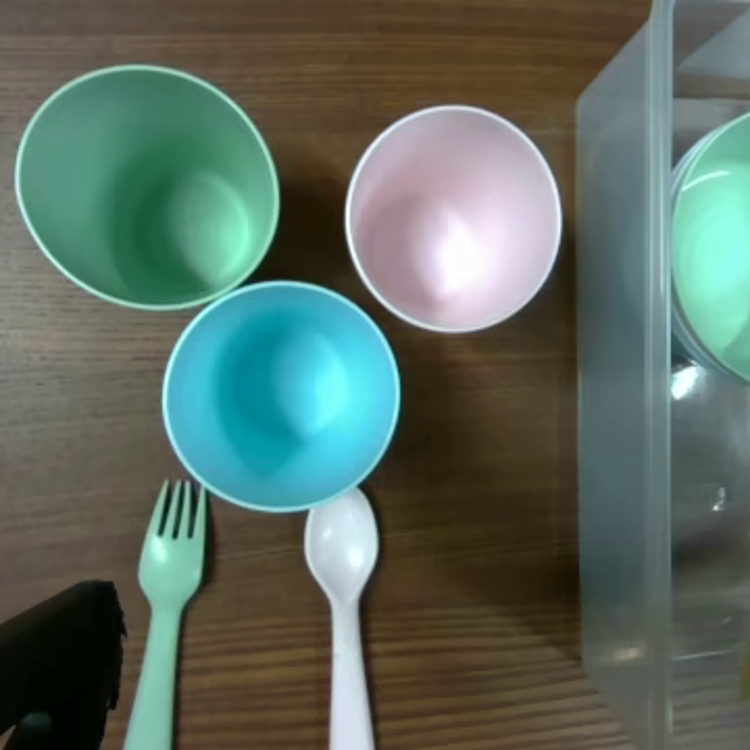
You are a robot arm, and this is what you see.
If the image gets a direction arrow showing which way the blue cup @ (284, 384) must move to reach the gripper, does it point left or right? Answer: Right
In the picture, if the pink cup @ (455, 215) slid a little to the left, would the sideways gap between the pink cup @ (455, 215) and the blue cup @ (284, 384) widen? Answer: No
